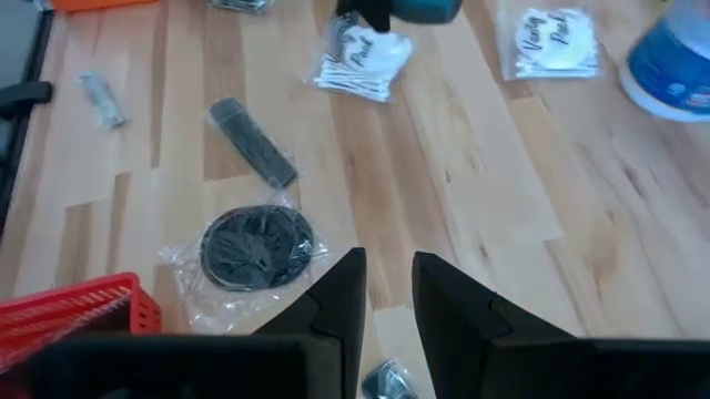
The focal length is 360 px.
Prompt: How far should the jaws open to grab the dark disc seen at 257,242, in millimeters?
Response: 97

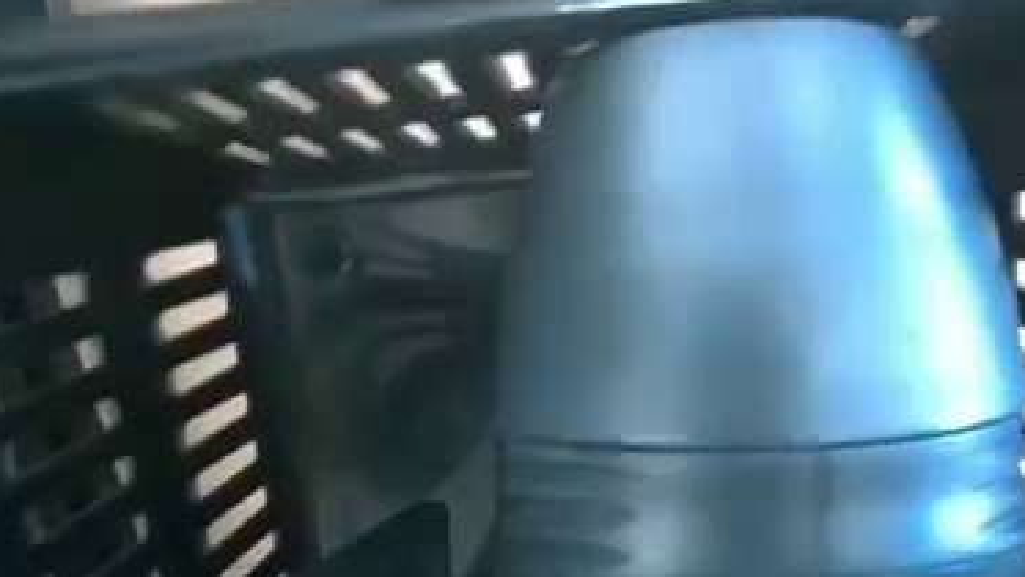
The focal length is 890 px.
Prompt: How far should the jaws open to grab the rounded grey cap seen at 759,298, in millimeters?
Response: 39

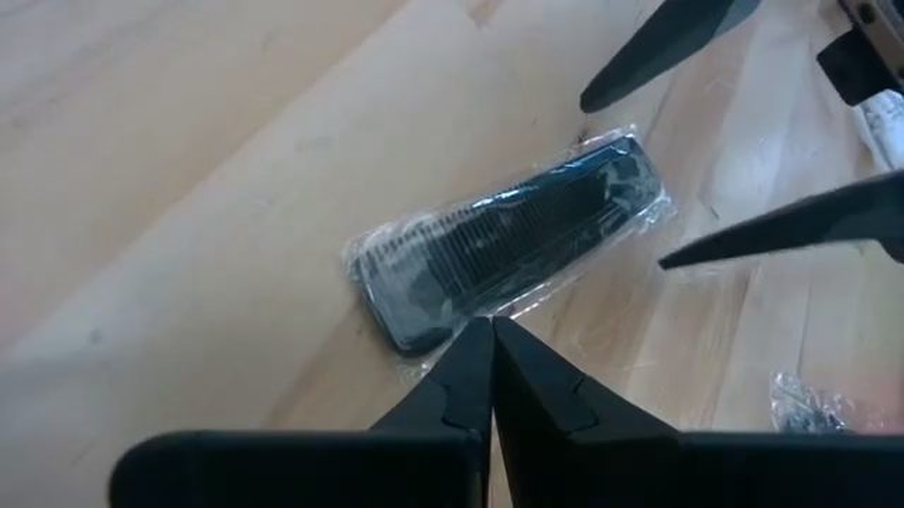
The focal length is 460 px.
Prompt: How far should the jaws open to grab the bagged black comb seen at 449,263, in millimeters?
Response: 32

